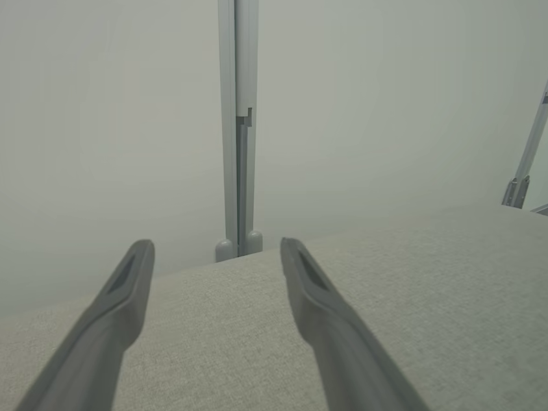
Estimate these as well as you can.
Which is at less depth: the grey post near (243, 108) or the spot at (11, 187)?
The spot at (11, 187), it seems.
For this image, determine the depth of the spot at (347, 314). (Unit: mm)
The spot at (347, 314) sits about 77 millimeters away.
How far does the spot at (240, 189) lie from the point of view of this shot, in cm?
It's 66.5 centimeters away.
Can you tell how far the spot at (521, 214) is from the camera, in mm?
Estimated at 536 millimeters.
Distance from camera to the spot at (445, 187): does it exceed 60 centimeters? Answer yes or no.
Yes.
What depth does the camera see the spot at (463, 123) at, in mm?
The spot at (463, 123) sits about 929 millimeters away.
